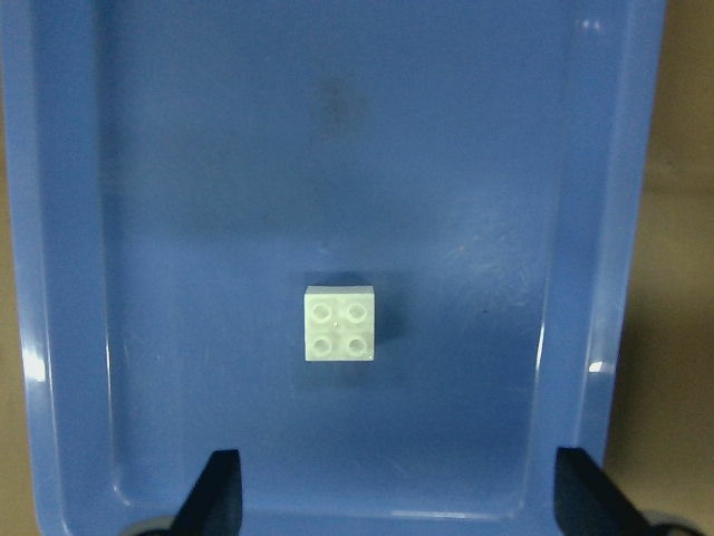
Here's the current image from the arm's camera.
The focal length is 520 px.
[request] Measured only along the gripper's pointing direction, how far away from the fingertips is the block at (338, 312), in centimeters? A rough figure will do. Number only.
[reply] 8
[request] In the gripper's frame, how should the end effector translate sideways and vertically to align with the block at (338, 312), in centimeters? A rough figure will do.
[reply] left: 2, up: 3
